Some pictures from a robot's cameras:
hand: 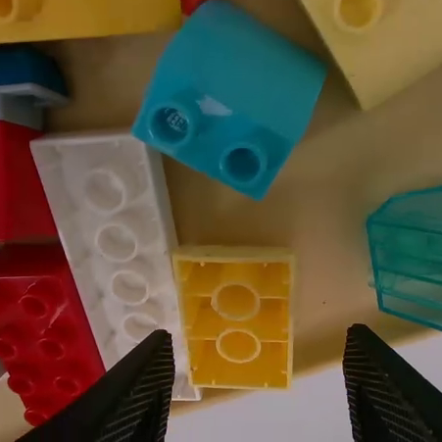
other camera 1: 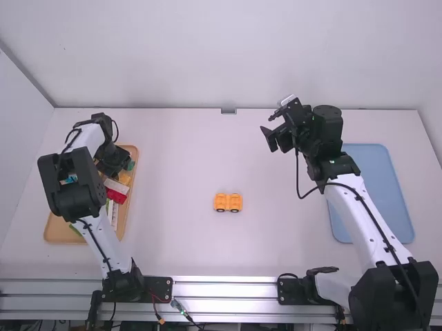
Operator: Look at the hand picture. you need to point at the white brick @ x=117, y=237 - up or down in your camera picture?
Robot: Up.
